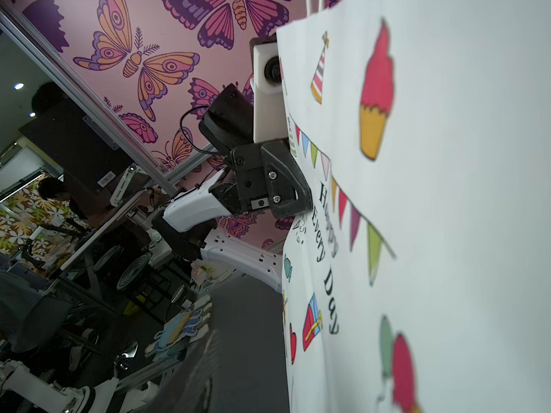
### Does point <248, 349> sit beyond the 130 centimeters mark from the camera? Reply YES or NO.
NO

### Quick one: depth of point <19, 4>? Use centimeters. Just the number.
56.1

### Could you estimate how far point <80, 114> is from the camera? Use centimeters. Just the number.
75.8

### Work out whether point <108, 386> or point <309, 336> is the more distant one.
point <108, 386>

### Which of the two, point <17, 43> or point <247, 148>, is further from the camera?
point <17, 43>

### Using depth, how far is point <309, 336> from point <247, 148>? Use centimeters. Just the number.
14.3

